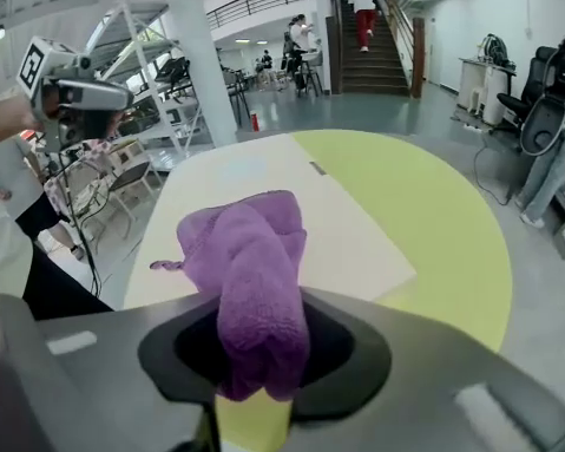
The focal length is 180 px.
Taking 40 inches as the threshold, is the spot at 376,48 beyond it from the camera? Yes
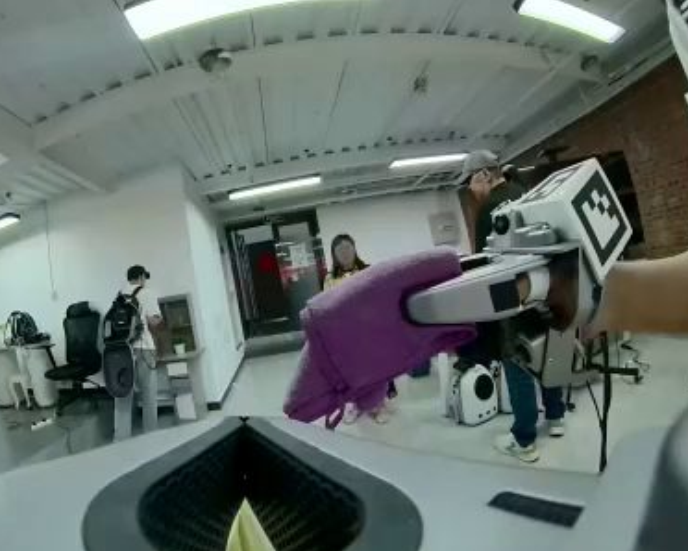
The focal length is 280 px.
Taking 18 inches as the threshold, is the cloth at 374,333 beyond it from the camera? No
